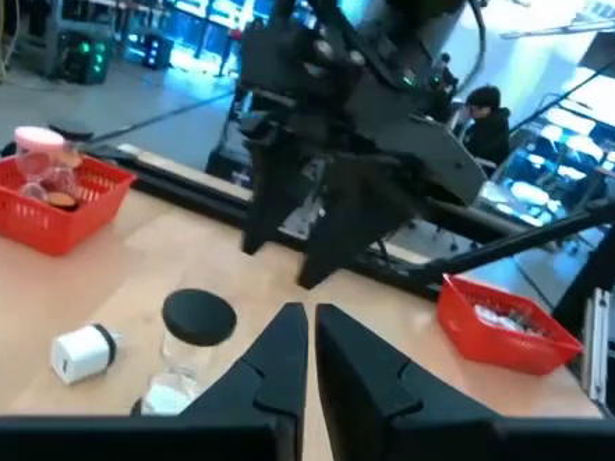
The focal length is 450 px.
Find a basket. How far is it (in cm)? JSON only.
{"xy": [525, 353], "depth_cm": 53.4}
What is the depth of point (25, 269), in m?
0.408
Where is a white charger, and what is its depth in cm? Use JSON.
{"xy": [82, 353], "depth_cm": 30.9}
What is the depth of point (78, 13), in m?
4.191
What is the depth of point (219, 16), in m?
4.325
